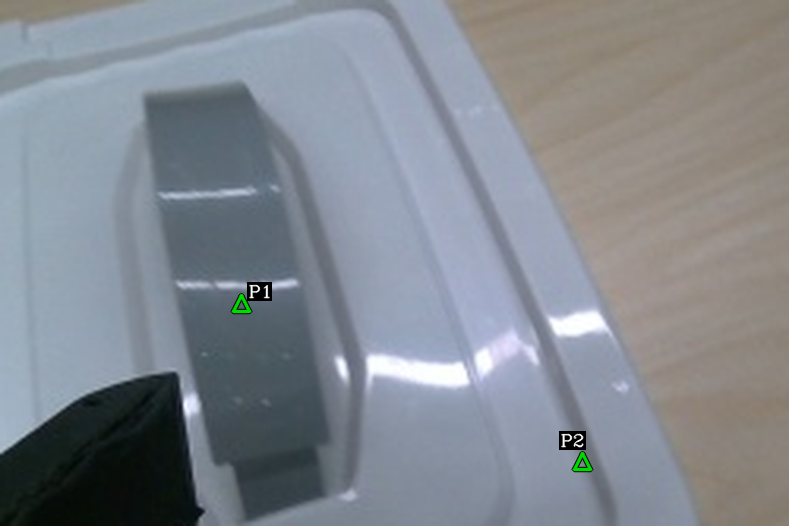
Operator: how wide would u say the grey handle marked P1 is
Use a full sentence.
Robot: The grey handle marked P1 measures 24 millimeters across.
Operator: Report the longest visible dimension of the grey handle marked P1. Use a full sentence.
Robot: Based on the photo, the length of the grey handle marked P1 is estimated at 93 millimeters.
